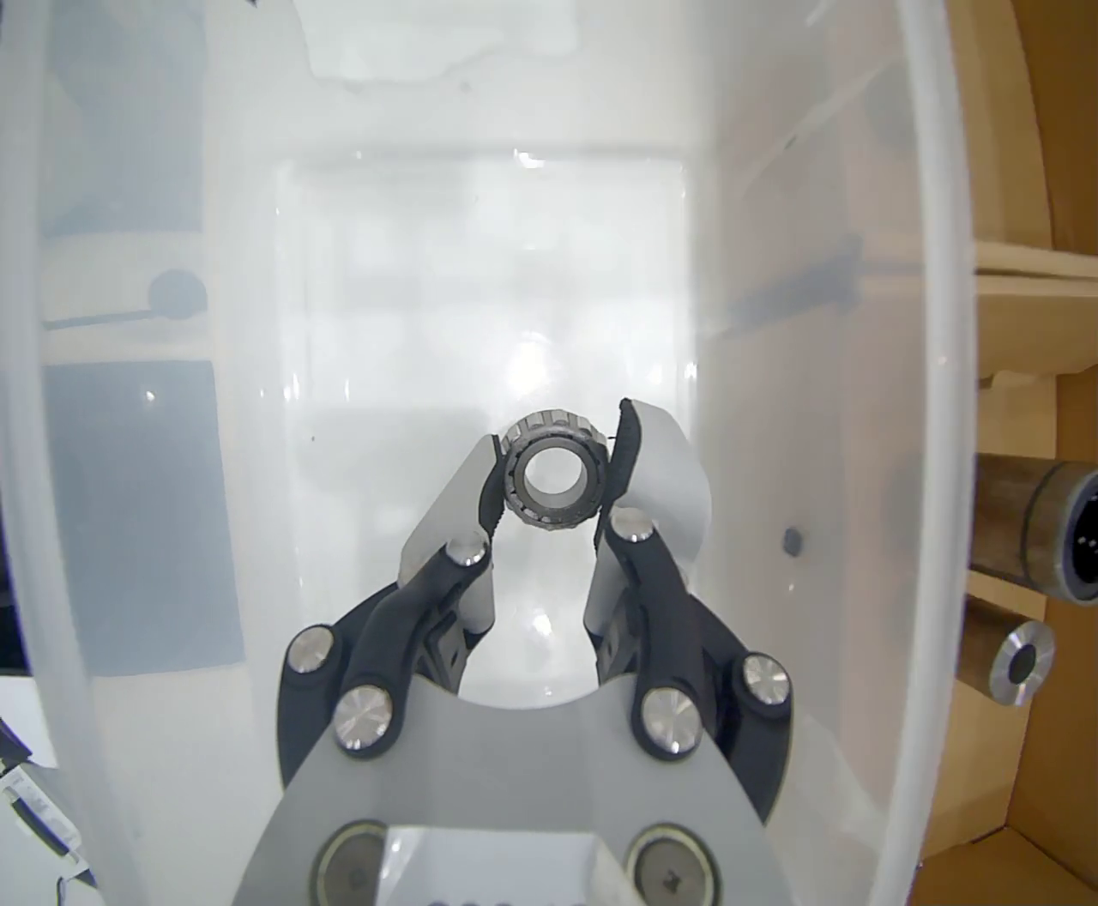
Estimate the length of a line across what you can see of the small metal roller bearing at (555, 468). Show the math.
Real size ≈ 3.7 cm
Edges: (552, 410), (559, 527)
Apparent size = √((559 − 552)² + (527 − 410)²) = 117 px
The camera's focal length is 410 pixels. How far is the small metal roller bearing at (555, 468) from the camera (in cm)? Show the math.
Distance from the camera = focal length × real size ÷ apparent size = 410 × 3.7 ÷ 117 = 13.0 cm
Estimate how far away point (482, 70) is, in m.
0.162
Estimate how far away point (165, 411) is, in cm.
16.0
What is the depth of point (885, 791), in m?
0.094
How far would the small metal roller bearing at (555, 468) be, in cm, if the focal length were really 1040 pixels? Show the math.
Distance from the camera = focal length × real size ÷ apparent size = 1040 × 3.7 ÷ 117 = 32.9 cm
